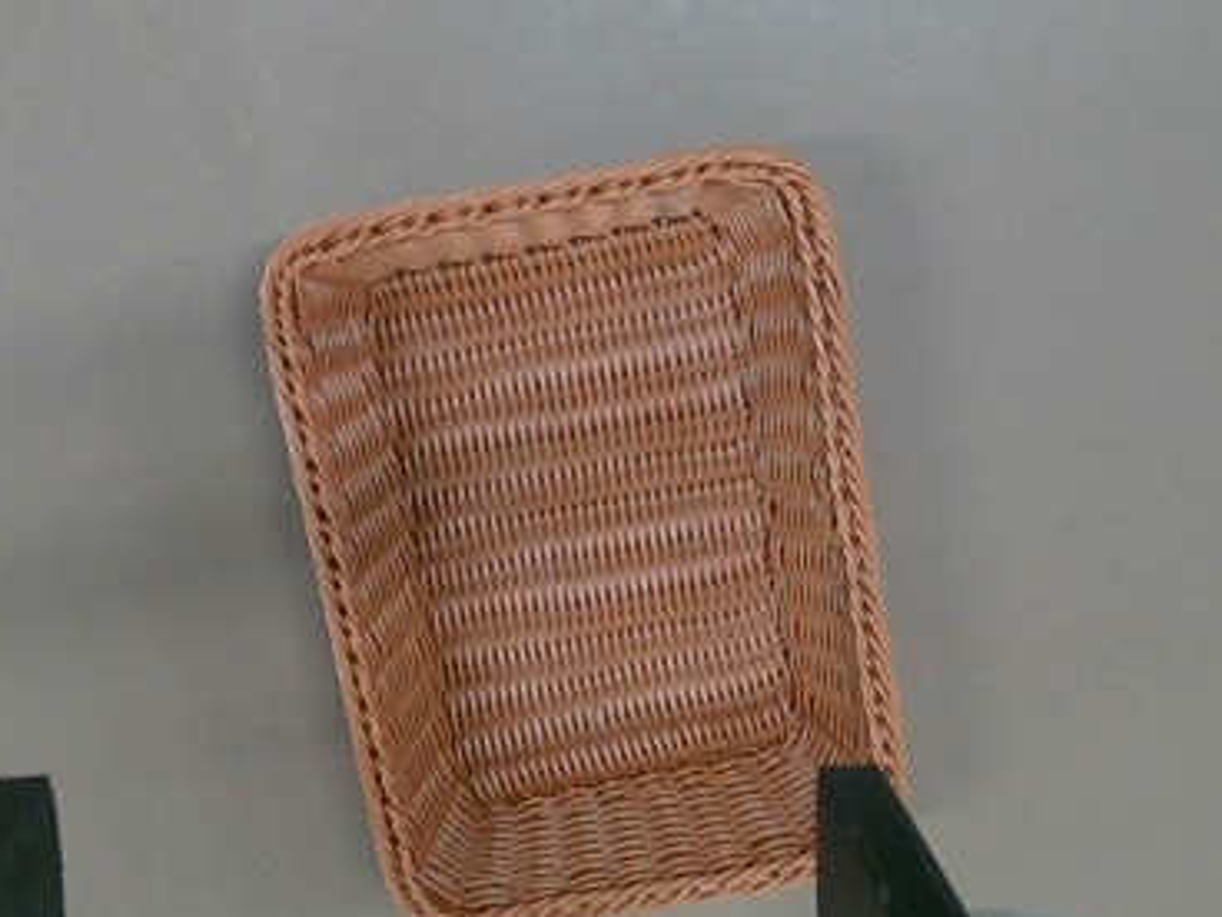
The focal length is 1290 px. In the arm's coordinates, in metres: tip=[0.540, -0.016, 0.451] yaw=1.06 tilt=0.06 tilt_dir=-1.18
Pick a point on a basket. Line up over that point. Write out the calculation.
Basket: at (566, 400)
Going straight down, the gripper lands at: (528, 297)
Error right in the image ≈ 0.016 m
Error up in the image ≈ -0.049 m
Image right, in the arm's axes = (cos(yaw), sin(yaw)) = (cos(1.06), sin(1.06)) = (0.489, 0.872)
Image up, in the arm's axes = (-sin(yaw), cos(yaw)) = (-0.872, 0.489)
Move = error right * image right + error up * image up = 0.016 * (0.489, 0.872) + (-0.049) * (-0.872, 0.489) = (0.051, -0.010) m
New position = tip + move = (0.540, -0.016) + (0.051, -0.010) = (0.591, -0.026) m
Length of the move = sqrt(0.051^2 + (-0.010)^2) = 0.052 m
Lined up before moving (within 0.02 m)? 0.052 >= 0.02, so no
